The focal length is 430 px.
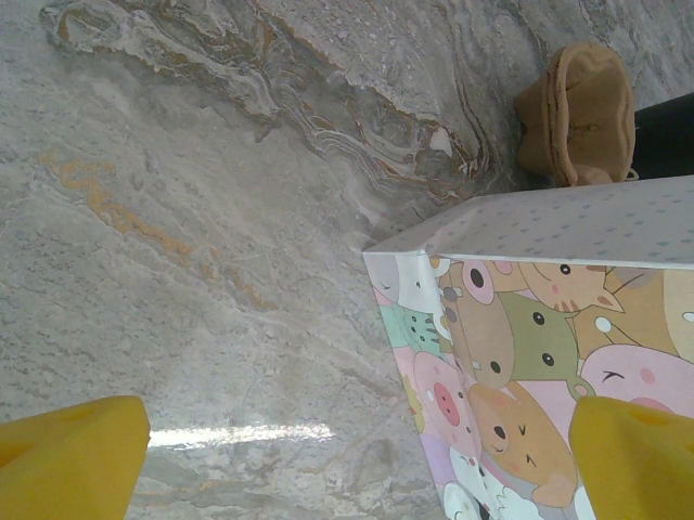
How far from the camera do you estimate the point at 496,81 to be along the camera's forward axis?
1.068 feet

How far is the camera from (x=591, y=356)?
0.520 ft

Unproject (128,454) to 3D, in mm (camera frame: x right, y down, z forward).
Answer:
(-46, 40, 87)

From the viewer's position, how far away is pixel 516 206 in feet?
0.752

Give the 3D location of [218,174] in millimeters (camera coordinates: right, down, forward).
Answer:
(-67, -43, 212)

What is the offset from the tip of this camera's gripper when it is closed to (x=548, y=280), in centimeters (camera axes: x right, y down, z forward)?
(7.4, -2.8, 6.9)

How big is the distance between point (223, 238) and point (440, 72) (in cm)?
19.1

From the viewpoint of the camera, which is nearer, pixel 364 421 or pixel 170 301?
pixel 170 301

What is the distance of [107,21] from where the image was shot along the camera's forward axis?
183mm

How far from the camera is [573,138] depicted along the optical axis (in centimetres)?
35.7

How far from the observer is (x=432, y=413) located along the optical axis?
0.883 ft

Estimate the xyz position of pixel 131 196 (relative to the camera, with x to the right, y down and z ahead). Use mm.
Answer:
(-100, -29, 191)

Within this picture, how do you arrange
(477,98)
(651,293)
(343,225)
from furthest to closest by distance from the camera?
(477,98) > (343,225) > (651,293)

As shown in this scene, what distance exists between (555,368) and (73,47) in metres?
0.241

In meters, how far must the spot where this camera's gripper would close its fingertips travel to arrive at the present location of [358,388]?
0.176

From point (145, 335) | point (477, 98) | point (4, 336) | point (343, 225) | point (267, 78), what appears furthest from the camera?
point (477, 98)

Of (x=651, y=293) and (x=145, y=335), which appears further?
(x=145, y=335)

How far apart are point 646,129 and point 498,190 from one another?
16.4 centimetres

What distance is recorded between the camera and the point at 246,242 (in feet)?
0.726

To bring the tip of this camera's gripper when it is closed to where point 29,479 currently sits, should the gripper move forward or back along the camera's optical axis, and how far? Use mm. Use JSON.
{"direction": "back", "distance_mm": 31}

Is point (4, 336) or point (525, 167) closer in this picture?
point (4, 336)

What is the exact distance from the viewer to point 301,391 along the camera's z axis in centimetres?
24.2

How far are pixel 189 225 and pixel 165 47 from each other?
84 millimetres

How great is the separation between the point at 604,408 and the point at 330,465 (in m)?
0.206

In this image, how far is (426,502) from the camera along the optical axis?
299mm

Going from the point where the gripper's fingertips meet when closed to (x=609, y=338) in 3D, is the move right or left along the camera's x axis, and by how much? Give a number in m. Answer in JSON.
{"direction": "right", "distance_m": 0.090}

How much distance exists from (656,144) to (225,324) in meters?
0.384
